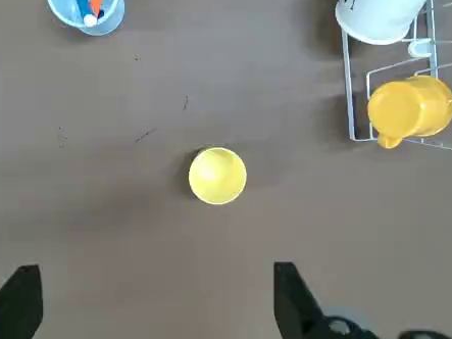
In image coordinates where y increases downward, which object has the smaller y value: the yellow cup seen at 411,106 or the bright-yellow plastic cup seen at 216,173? the yellow cup
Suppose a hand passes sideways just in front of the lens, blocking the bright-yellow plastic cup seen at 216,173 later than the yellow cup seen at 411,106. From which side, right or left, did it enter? right
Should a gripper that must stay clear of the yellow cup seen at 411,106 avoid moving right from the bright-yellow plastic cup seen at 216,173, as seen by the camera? yes
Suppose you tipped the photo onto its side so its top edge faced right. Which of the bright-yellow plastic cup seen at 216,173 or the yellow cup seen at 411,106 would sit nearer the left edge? the bright-yellow plastic cup
